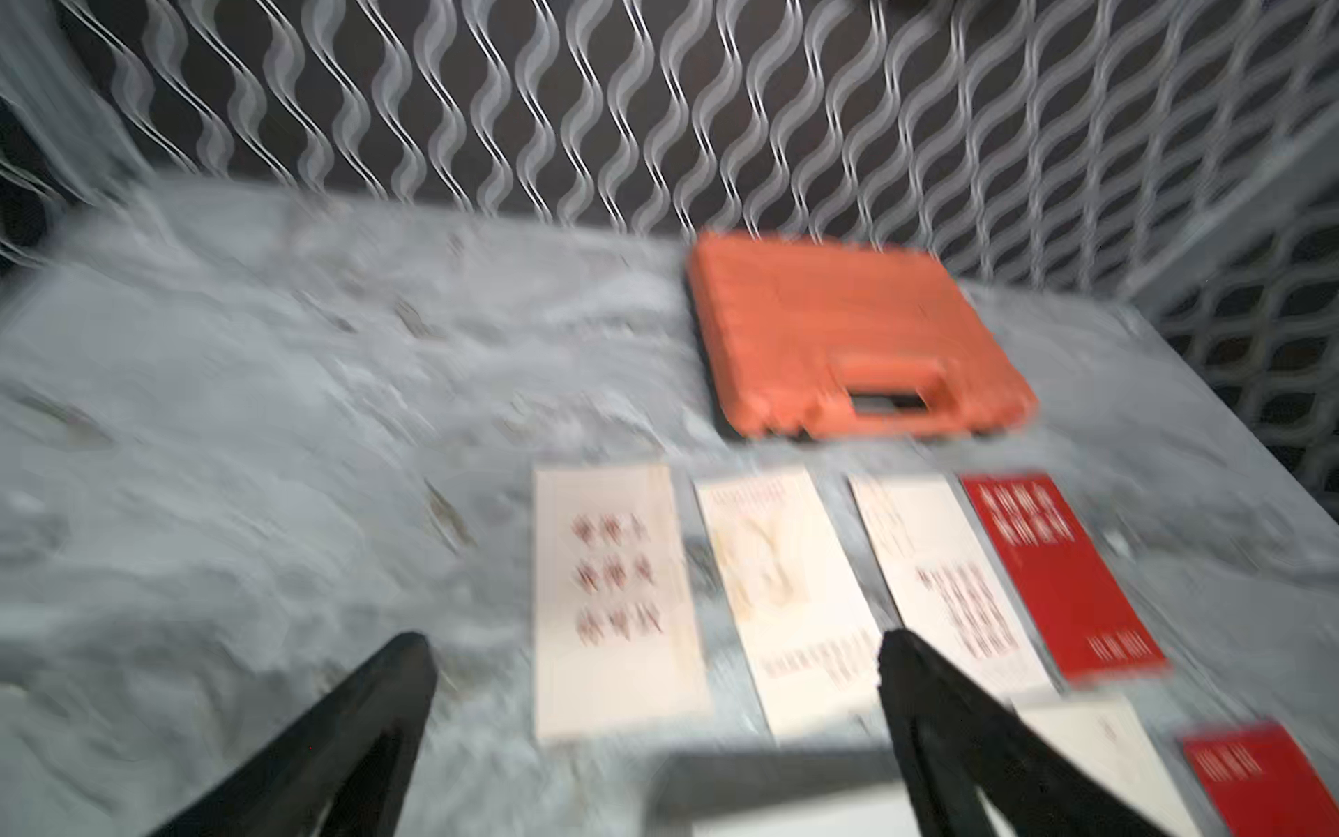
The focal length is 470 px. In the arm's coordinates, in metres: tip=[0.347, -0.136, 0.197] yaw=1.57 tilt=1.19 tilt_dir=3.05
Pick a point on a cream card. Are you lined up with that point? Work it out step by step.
Cream card: at (621, 669)
Spot straight below the gripper: (581, 759)
Gap right in the image: about 0.017 m
Gap up in the image: about 0.038 m
Image right, in the arm's axes = (cos(yaw), sin(yaw)) = (cos(1.57), sin(1.57)) = (0.001, 1.000)
Image up, in the arm's axes = (-sin(yaw), cos(yaw)) = (-1.000, 0.001)
Move = gap right * image right + gap up * image up = 0.017 * (0.001, 1.000) + 0.038 * (-1.000, 0.001) = (-0.038, 0.017) m
Target = tip + move = (0.347, -0.136) + (-0.038, 0.017) = (0.309, -0.119) m
Length of the move = sqrt((-0.038)^2 + 0.017^2) = 0.042 m
Lined up (within 0.02 m)? 0.042 >= 0.02, so no
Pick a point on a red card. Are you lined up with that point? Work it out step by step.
Red card: at (1095, 635)
Spot straight below the gripper: (581, 759)
Gap right in the image: about 0.356 m
Gap up in the image: about 0.072 m
Image right, in the arm's axes = (cos(yaw), sin(yaw)) = (cos(1.57), sin(1.57)) = (0.001, 1.000)
Image up, in the arm's axes = (-sin(yaw), cos(yaw)) = (-1.000, 0.001)
Move = gap right * image right + gap up * image up = 0.356 * (0.001, 1.000) + 0.072 * (-1.000, 0.001) = (-0.072, 0.356) m
Target = tip + move = (0.347, -0.136) + (-0.072, 0.356) = (0.275, 0.220) m
Length of the move = sqrt((-0.072)^2 + 0.356^2) = 0.363 m
Lined up (within 0.02 m)? 0.363 >= 0.02, so no
